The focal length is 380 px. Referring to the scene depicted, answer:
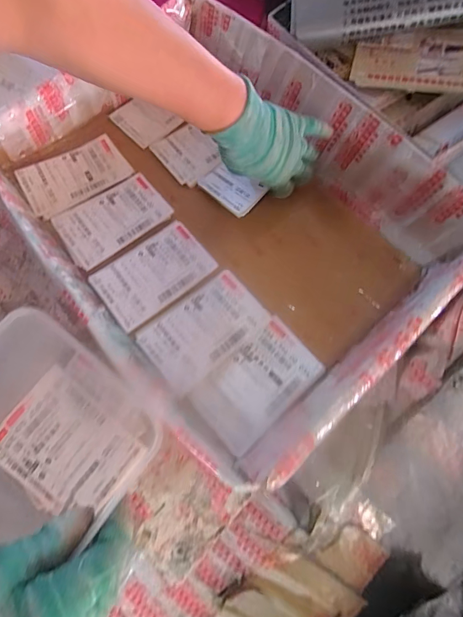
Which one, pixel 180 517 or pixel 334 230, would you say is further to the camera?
pixel 334 230

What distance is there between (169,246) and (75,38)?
24.7 centimetres

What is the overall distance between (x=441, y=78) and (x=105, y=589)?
0.61 m

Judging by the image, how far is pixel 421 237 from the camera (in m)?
0.47

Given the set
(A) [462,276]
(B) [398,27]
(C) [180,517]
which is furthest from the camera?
(B) [398,27]

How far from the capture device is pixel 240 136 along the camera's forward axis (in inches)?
13.60

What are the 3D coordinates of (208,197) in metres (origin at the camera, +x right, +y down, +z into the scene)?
(-0.030, -0.147, 0.481)

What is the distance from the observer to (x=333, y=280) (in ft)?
1.57

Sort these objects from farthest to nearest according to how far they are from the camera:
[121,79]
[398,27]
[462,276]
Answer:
[398,27] > [462,276] > [121,79]

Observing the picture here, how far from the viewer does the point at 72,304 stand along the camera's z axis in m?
0.36

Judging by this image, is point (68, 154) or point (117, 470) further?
point (68, 154)

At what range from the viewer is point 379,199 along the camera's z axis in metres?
0.47

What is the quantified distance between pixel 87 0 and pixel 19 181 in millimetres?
294

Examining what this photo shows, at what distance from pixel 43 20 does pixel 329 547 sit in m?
0.56

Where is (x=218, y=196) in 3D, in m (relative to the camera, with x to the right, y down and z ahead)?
(-0.017, -0.147, 0.477)

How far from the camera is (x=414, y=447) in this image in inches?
17.97

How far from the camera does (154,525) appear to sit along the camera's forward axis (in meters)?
0.40

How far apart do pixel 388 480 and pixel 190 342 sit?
0.856 ft

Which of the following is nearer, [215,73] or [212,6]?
[215,73]

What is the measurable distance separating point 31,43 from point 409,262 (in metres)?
0.46

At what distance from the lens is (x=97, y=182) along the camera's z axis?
465 millimetres

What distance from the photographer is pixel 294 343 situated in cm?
44.3

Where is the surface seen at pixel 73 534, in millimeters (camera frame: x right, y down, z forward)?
(-103, 143, 256)
